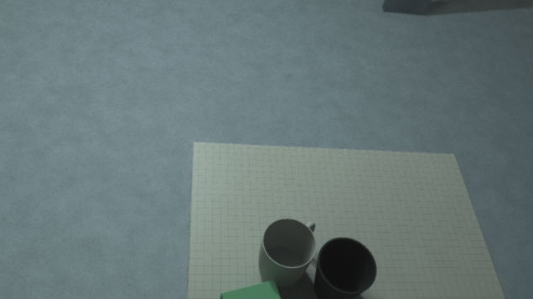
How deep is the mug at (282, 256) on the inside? 7.7 cm
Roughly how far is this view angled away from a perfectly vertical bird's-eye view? 39°
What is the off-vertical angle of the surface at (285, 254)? 90°
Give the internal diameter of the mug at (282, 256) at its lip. 7.6 cm
